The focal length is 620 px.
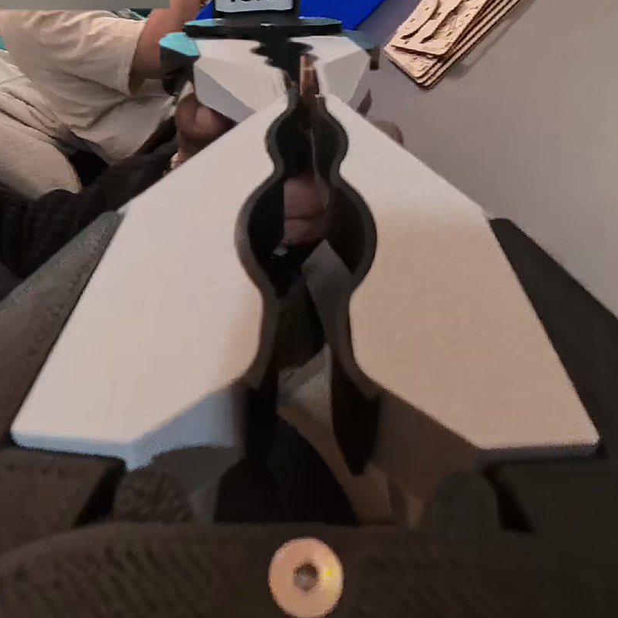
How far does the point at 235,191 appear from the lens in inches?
3.86

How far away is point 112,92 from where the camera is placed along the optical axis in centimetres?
114.6

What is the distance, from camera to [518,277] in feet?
0.280

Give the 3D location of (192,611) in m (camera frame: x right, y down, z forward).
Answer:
(-0.009, 0.022, 0.056)

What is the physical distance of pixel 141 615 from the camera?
55 millimetres

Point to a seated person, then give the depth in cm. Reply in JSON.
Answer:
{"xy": [83, 77], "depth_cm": 109.7}

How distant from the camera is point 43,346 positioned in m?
0.077

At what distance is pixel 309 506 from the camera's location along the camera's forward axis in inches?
11.39

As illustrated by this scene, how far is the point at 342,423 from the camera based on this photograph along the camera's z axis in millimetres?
86

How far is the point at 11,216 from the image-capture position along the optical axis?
0.425 metres

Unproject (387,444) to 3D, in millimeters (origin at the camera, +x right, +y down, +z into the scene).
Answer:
(9, 14, 78)
